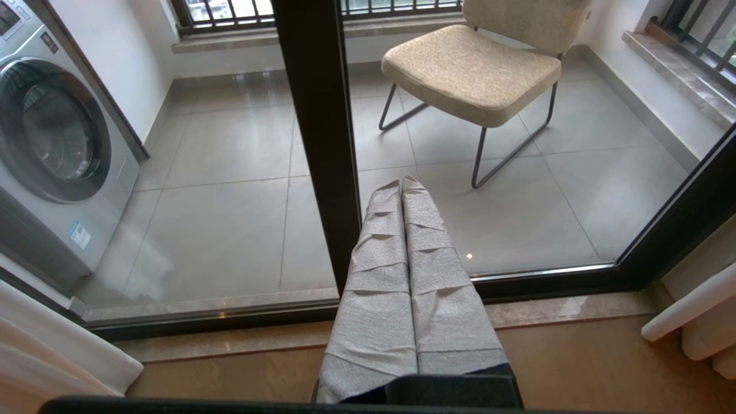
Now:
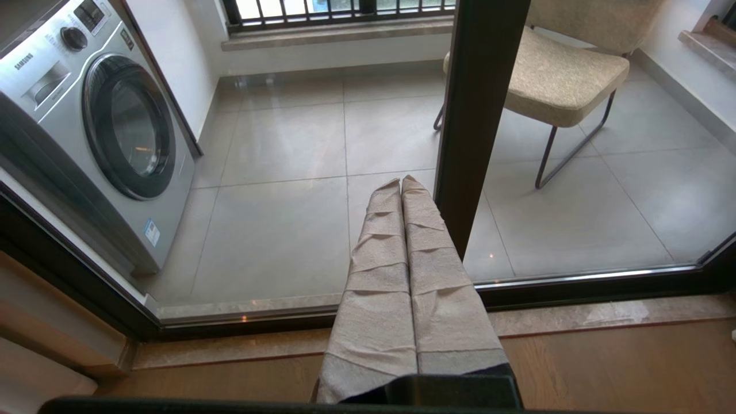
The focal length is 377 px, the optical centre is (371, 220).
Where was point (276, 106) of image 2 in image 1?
[228, 108]
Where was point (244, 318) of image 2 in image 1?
[169, 319]
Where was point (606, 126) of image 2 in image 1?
[550, 126]
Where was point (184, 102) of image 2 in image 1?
[127, 105]
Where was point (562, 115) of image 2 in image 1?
[487, 115]
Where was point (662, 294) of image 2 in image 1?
[585, 293]
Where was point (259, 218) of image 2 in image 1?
[197, 220]
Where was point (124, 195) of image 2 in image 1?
[43, 200]
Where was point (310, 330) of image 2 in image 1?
[231, 331]
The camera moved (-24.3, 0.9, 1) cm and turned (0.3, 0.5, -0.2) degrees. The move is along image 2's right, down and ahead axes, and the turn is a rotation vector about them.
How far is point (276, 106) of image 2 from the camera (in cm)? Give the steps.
Match in image 1: (228, 108)
Lens distortion: small
Without the rotation = (228, 108) rotated by (-0.3, -0.5, 0.2) degrees = (225, 109)
Parallax in x = 225 − 276 = -51 px
Pixels from centre = 225 − 371 = -146 px
Depth = (focal length × move right − pixels from centre × move ahead) / parallax = (377 × (-24.3) − (-146) × 1) / (-51) = (-9161.1 − (-146)) / (-51) = -9015.1 / (-51) = 176.8 cm
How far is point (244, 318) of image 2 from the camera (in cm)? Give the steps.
Match in image 1: (169, 319)
Lens distortion: small
Without the rotation = (169, 319) rotated by (-0.3, -0.5, 0.2) degrees = (164, 321)
Parallax in x = 164 − 244 = -80 px
Pixels from centre = 164 − 371 = -207 px
Depth = (focal length × move right − pixels from centre × move ahead) / parallax = (377 × (-24.3) − (-207) × 1) / (-80) = (-9161.1 − (-207)) / (-80) = -8954.1 / (-80) = 111.9 cm
